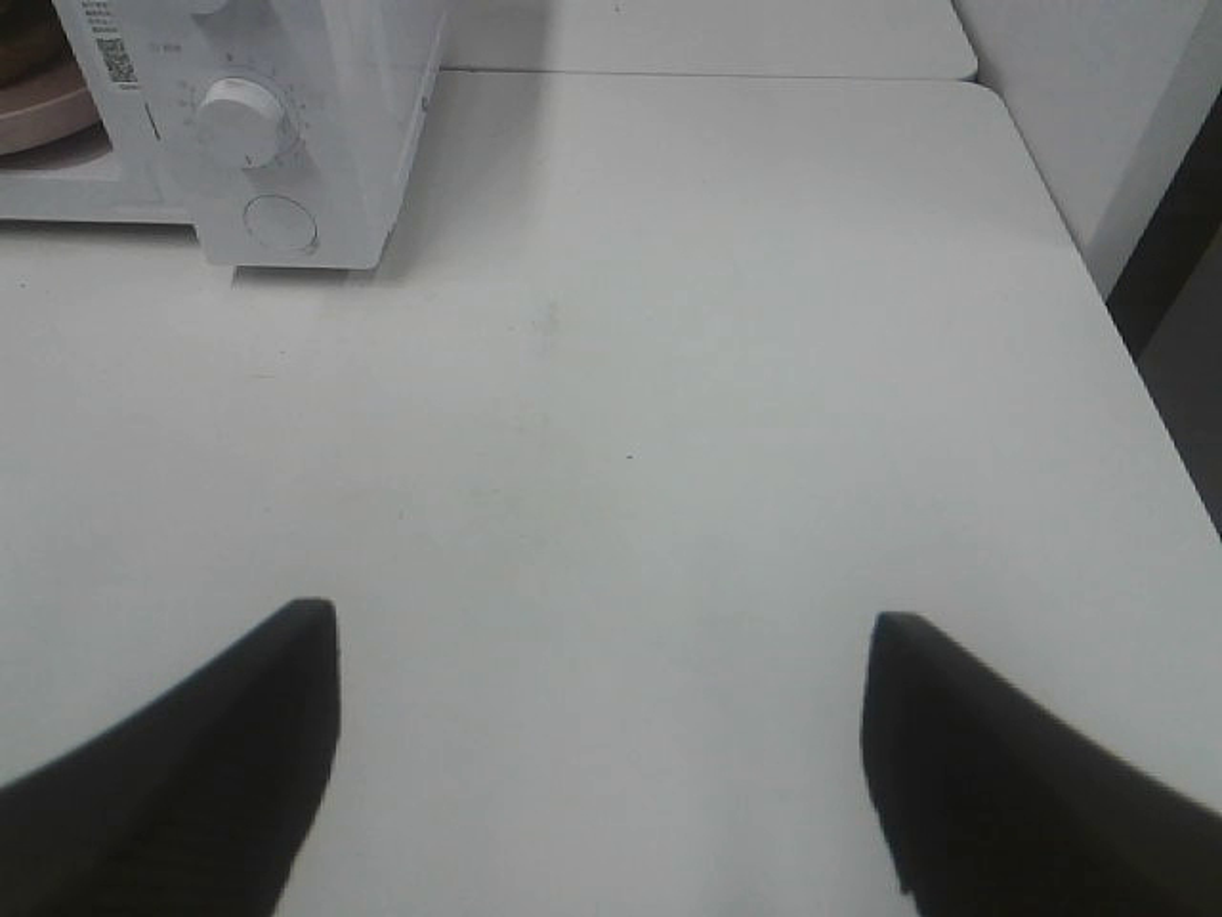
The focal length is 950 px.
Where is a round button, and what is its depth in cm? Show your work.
Position in the image: (243, 128)
Opposite edges: (208, 150), (274, 95)
Span in the image = √((274 − 208)² + (150 − 95)²) = 86 px
Actual span ≈ 4.0 cm
Depth = focal length × actual span ÷ span in the image = 950 × 4.0 ÷ 86 = 44.2 cm
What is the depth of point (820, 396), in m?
0.476
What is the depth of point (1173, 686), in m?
0.375
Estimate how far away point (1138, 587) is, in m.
0.404
